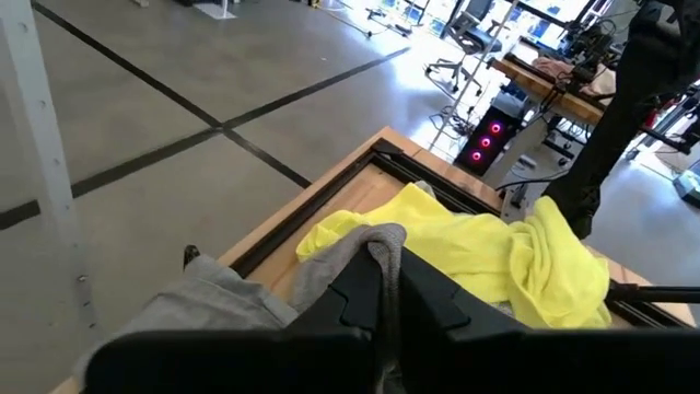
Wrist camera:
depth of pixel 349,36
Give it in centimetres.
423.9 centimetres
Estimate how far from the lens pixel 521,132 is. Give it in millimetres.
2324 millimetres
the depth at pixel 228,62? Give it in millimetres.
2641 millimetres
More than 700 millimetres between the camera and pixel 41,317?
Yes
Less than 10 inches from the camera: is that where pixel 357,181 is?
No
